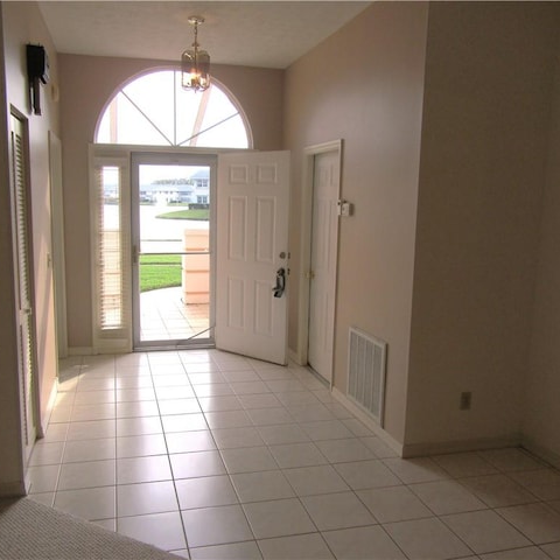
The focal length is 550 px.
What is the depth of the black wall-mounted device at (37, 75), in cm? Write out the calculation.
Opposite edges: (36, 44), (38, 115)
Real span ≈ 40.7 cm
Span in pixels = √((38 − 36)² + (115 − 44)²) = 71 px
Depth = focal length × real span / span in pixels = 550 × 40.7 / 71 = 315.3 cm
